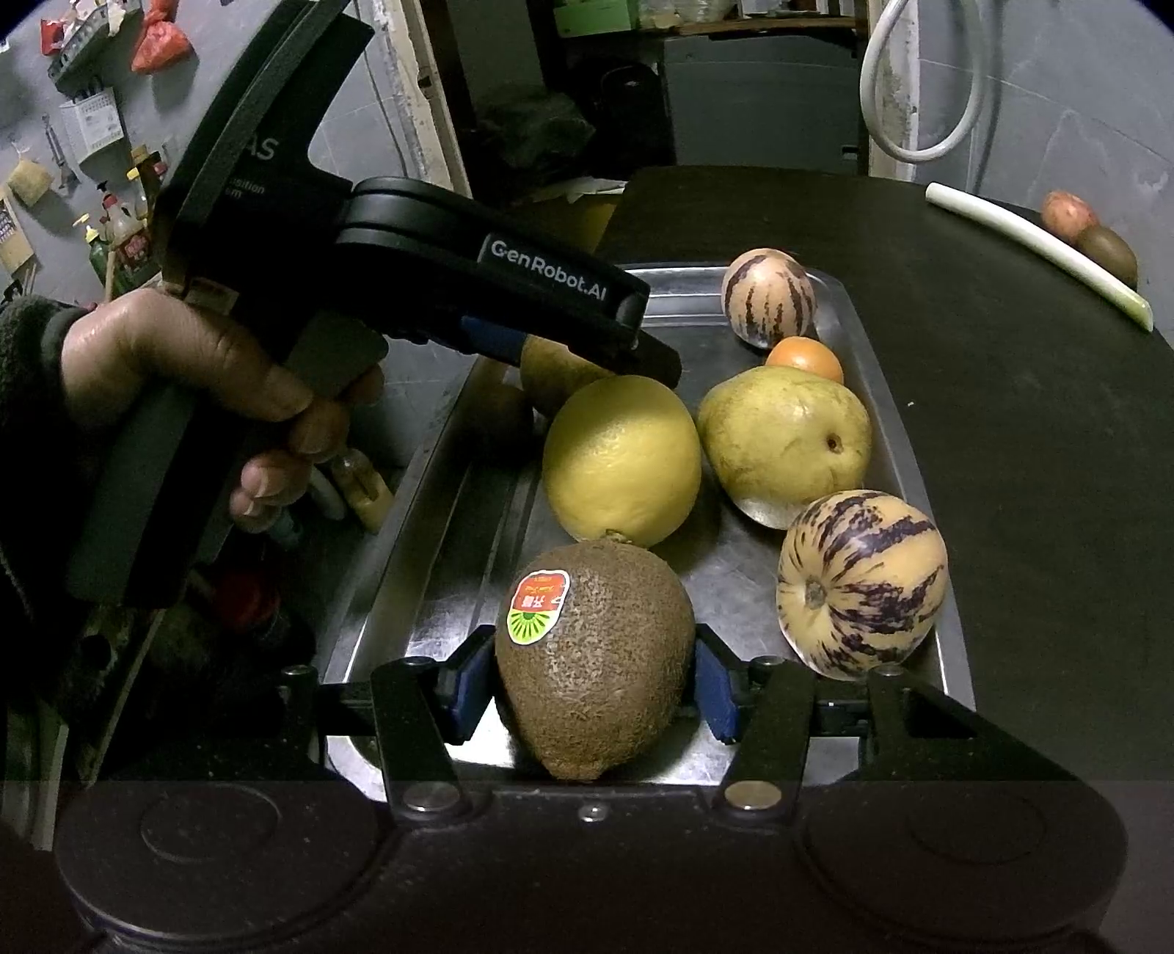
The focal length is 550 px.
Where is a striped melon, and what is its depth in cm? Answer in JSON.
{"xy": [862, 564], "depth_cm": 12.6}
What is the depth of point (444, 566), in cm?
21.0
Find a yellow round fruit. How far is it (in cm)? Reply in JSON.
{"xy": [621, 455], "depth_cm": 16.9}
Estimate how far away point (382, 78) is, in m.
0.638
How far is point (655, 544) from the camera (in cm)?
18.2
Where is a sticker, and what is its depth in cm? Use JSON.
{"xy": [536, 607], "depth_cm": 12.5}
